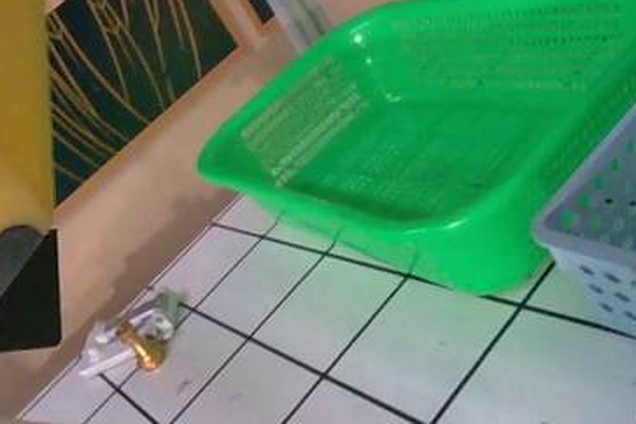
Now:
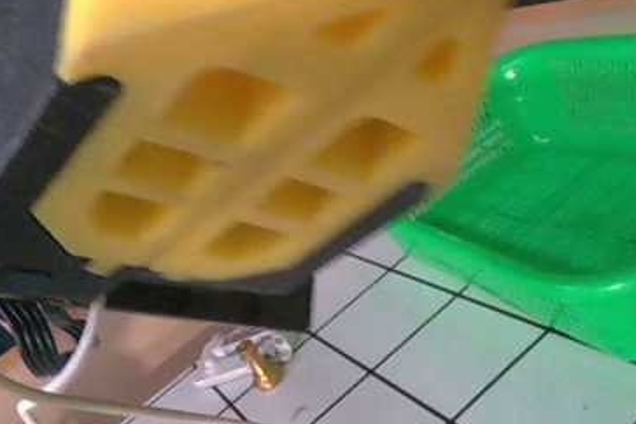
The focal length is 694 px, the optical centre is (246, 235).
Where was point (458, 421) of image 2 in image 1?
[330, 373]
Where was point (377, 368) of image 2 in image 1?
[255, 334]
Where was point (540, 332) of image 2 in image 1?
[400, 279]
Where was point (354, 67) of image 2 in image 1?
moved
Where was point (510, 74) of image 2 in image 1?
[358, 38]
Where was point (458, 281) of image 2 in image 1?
[325, 240]
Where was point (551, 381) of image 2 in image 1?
[411, 323]
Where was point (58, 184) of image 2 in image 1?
out of view
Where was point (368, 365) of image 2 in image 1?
[246, 332]
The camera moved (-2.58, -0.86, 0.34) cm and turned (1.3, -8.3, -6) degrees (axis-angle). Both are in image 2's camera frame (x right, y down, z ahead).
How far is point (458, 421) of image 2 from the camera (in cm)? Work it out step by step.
Same point in image 1: (330, 373)
Lens distortion: small
With the camera's turn undone = (330, 373) rotated by (-1.3, 8.3, 6) degrees = (419, 407)
Shift in x = 419 - 458 = -39 px
Pixels from centre = 419 - 246 = 173 px
Depth = (focal length * move right - pixels from centre * move ahead) / shift = (694 * (-2.58) - 173 * 0.34) / (-39) = (-1790.52 - 58.82) / (-39) = -1849.34 / (-39) = 47.4 cm
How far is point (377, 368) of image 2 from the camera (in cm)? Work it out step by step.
Same point in image 1: (255, 334)
Lens distortion: small
With the camera's turn undone = (255, 334) rotated by (-1.3, 8.3, 6) degrees = (345, 357)
Shift in x = 345 - 377 = -32 px
Pixels from centre = 345 - 246 = 99 px
Depth = (focal length * move right - pixels from centre * move ahead) / shift = (694 * (-2.58) - 99 * 0.34) / (-32) = (-1790.52 - 33.66) / (-32) = -1824.18 / (-32) = 57.0 cm
